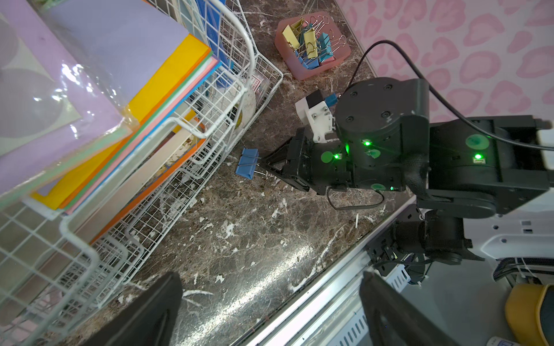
For the spot at pixel x=413, y=12 and the spot at pixel x=79, y=32, how much farther from the camera is the first?
40.2 cm.
Which is further off, the stacked coloured paper at pixel x=167, y=90 or the spot at pixel x=221, y=80?
The spot at pixel x=221, y=80.
Using depth, how far is the spot at pixel x=157, y=55 from the spot at pixel x=221, y=80?
4.9 cm.
what depth is the spot at pixel x=375, y=274 at
9.3 cm.
Need depth of the spot at pixel x=157, y=55 from the camera.
14.9 cm.
How much distance separates the camera from the spot at pixel x=482, y=157?
16.7 cm.
Give the depth of the spot at pixel x=154, y=18 relative to the camera.
15.5 cm.
